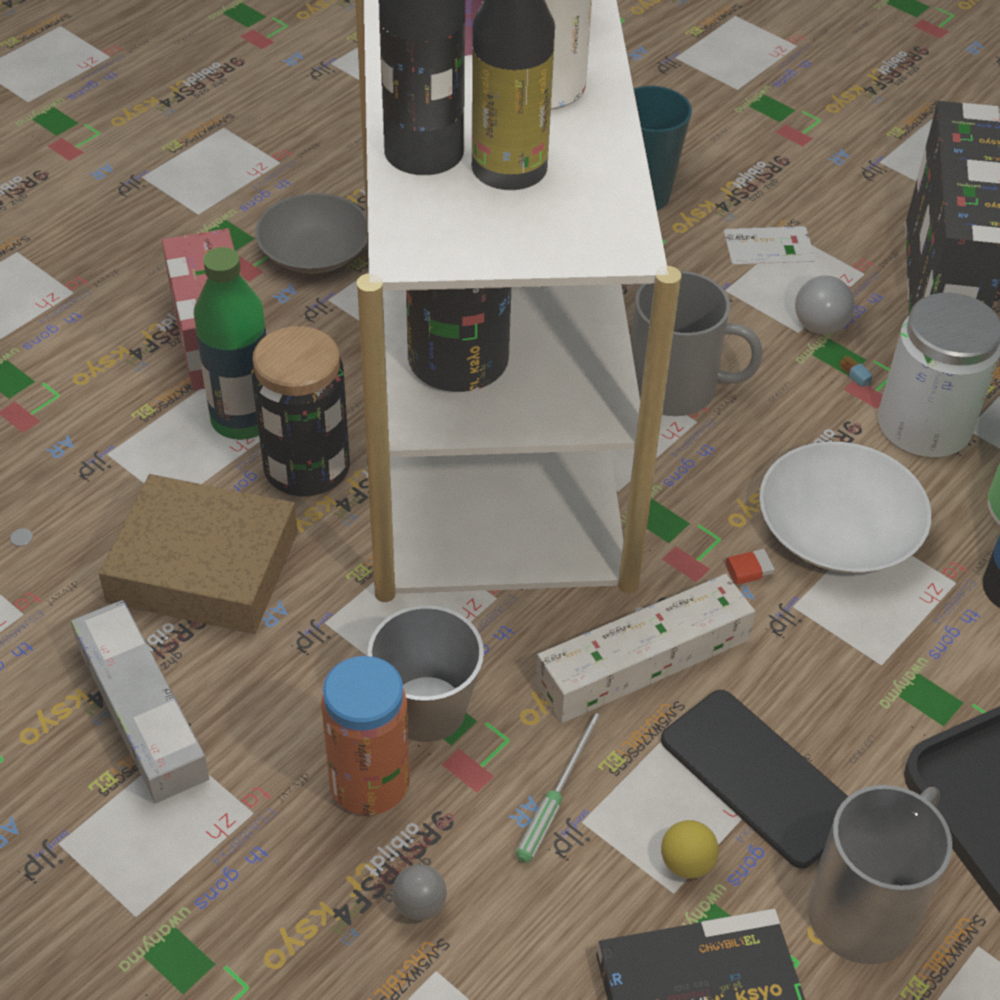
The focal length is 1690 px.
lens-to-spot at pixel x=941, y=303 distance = 1.48 m.
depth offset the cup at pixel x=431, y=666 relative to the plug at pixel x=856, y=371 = -0.23 m.
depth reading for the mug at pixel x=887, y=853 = 1.24 m.
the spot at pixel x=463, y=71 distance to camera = 1.20 m.
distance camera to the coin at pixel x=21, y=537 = 1.46 m.
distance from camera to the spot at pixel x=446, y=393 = 1.33 m.
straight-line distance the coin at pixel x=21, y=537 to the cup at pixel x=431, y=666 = 0.38 m.
